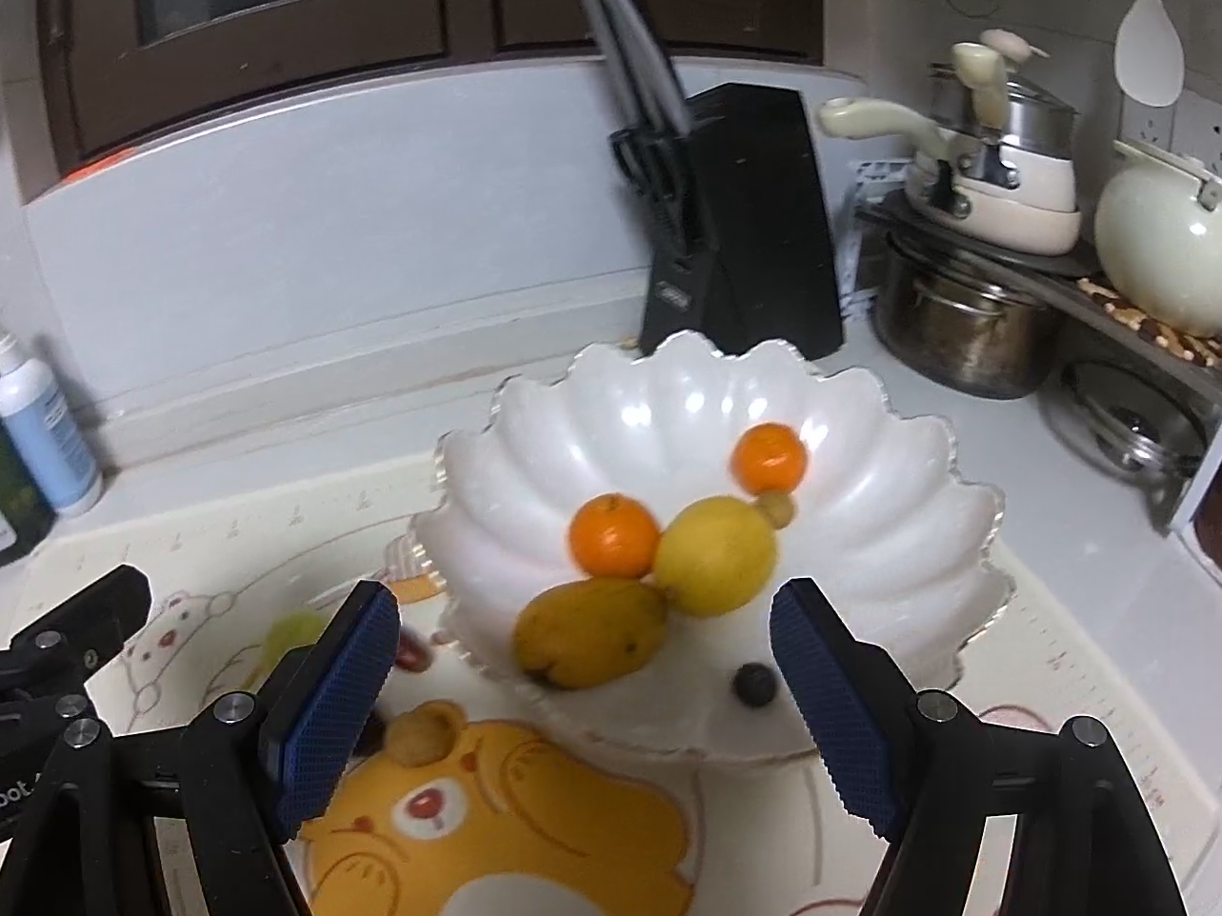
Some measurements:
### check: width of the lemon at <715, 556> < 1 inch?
No

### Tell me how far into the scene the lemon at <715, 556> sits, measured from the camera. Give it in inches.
9.8

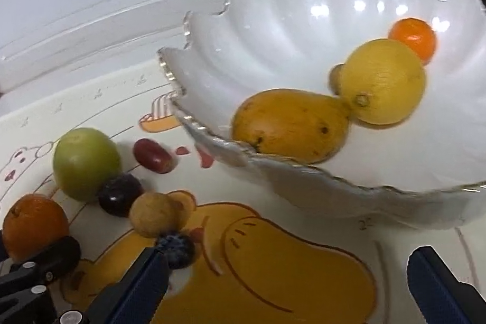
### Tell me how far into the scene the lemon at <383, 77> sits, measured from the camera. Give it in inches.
7.0

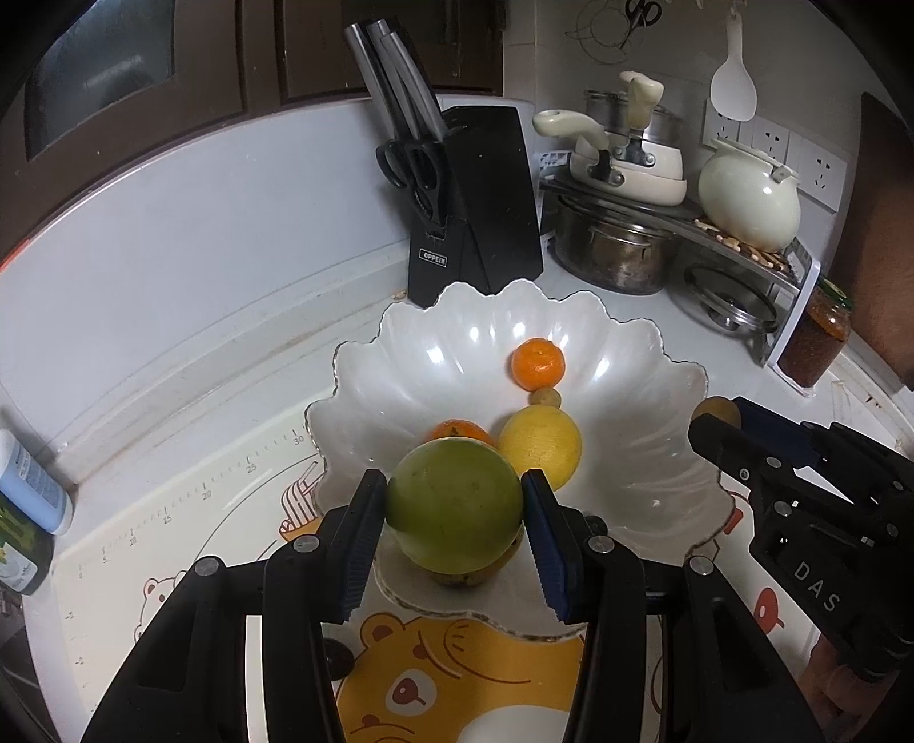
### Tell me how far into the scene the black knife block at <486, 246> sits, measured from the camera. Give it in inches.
13.6

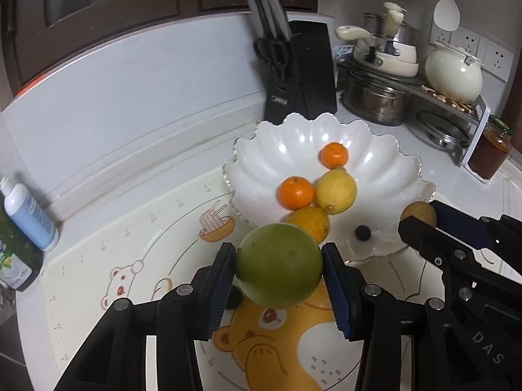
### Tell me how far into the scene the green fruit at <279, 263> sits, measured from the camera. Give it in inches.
3.9

